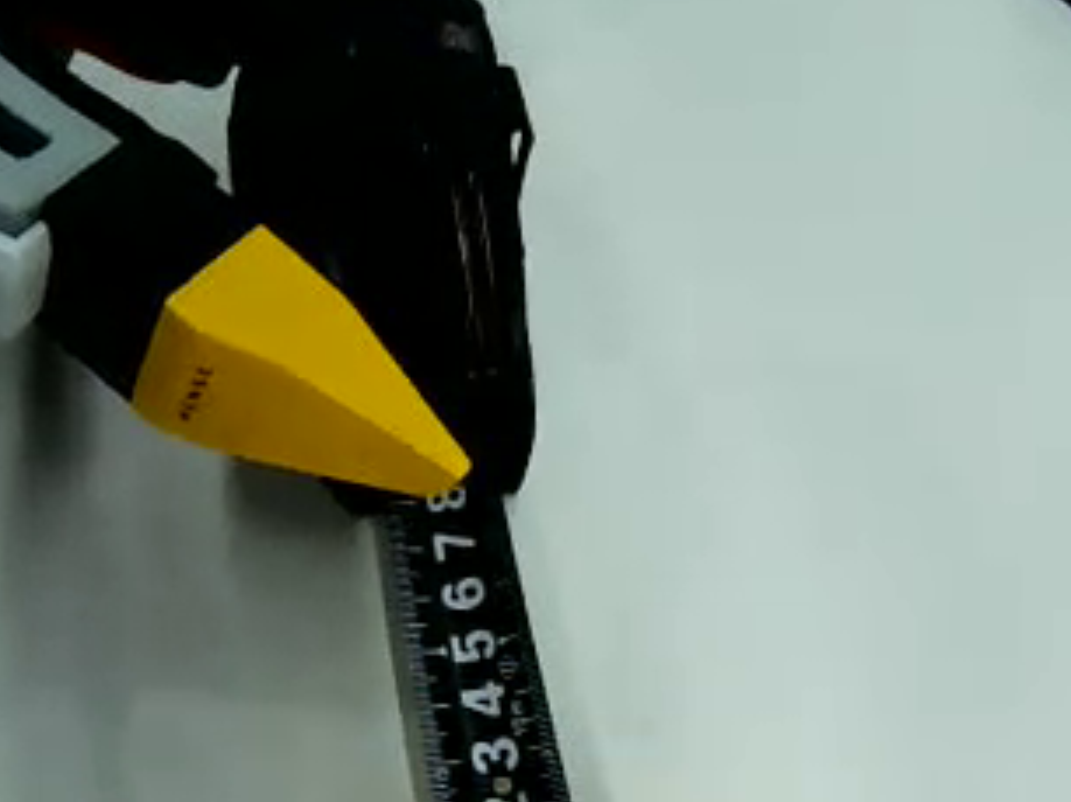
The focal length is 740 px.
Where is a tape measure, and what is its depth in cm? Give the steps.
Position in the image: (470, 681)
Opposite edges: (413, 735), (546, 704)
Size in pixels = sqrt((546 - 413)^2 + (735 - 704)^2) = 137 px
True size: about 2.2 cm
Distance from the camera = focal length * true size / size in pixels = 740 * 2.2 / 137 = 11.9 cm
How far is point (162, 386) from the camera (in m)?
0.098
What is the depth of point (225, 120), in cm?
22.7
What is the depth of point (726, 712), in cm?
13.8
